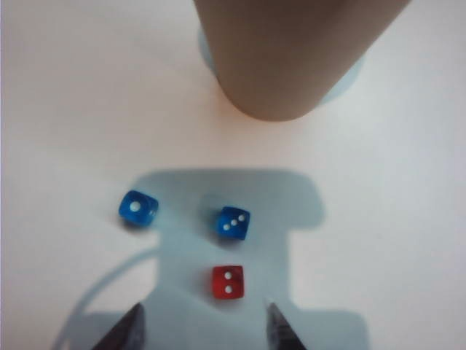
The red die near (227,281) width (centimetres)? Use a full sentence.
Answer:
The true width of the red die near (227,281) is 1.2 cm.
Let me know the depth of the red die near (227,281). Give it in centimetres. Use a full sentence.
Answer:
The camera sees the red die near (227,281) at a depth of 12.5 cm.
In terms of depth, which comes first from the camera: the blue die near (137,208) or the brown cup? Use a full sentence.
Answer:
Between the blue die near (137,208) and the brown cup, the one closer to the camera is the brown cup.
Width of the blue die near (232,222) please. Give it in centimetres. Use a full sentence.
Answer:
From the image, the width of the blue die near (232,222) is estimated at 1.2 cm.
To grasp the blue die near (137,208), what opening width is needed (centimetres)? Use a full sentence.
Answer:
The width across the blue die near (137,208) works out to 1.4 cm.
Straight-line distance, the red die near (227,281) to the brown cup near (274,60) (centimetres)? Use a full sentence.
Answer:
Measured point to point, the red die near (227,281) and the brown cup near (274,60) are 8.0 cm apart.
